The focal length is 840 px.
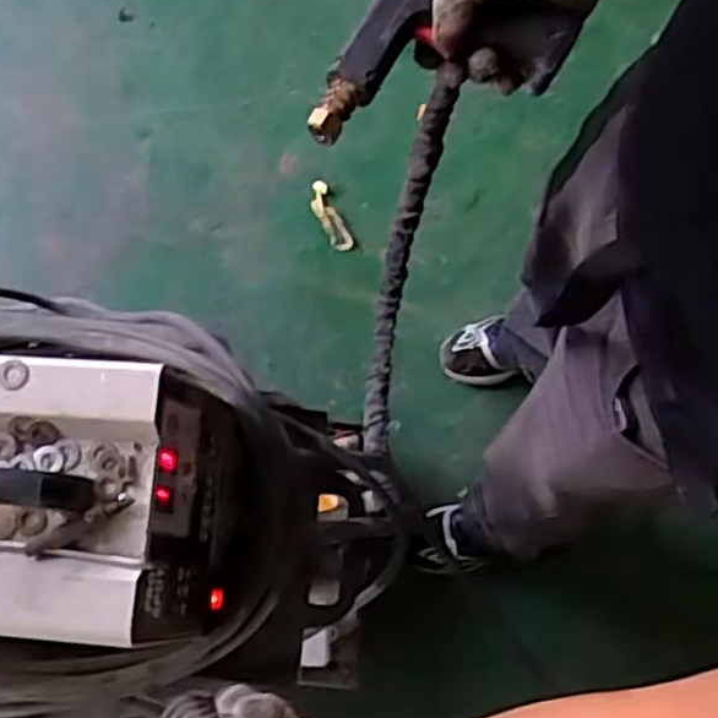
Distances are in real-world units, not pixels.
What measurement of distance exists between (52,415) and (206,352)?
9.01 inches

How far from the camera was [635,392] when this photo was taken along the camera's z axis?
27.21 inches

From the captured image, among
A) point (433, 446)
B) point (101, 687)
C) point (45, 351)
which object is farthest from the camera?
point (433, 446)

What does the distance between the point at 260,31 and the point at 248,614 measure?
4.348 feet

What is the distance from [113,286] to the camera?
5.060ft

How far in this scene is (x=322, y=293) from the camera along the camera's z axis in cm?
152.4

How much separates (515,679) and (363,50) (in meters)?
1.106

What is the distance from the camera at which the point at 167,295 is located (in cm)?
153.2

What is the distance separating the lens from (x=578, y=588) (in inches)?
57.73

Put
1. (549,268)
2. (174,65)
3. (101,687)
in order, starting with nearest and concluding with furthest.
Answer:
(101,687), (549,268), (174,65)

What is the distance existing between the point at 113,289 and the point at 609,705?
1.277m

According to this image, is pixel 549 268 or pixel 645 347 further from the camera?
pixel 549 268

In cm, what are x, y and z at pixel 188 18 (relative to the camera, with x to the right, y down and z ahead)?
(-35.3, -69.2, 169.4)

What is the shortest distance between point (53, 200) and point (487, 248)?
0.838m

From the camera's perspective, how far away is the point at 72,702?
725 millimetres

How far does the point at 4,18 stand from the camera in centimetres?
162.8

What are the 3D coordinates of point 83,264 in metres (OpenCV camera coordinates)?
(-0.528, -0.181, 1.565)

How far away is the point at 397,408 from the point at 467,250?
0.316 meters

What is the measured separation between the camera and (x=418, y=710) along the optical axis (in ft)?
4.534

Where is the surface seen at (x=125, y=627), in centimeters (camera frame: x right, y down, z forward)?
(-17.0, 19.4, 59.3)

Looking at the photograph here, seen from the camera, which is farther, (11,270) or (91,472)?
(11,270)

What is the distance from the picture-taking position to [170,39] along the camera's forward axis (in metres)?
1.692

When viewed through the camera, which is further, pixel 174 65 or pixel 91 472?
pixel 174 65
